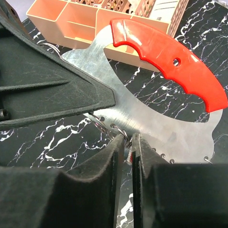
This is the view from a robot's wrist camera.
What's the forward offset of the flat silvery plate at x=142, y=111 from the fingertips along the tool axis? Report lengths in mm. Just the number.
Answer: 14
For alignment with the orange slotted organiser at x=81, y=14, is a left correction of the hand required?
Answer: yes
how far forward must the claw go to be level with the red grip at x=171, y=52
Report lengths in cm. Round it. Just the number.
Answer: 5
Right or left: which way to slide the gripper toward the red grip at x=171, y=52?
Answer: right
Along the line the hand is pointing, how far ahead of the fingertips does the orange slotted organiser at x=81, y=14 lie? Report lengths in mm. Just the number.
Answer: 378
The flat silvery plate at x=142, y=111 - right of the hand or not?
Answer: yes
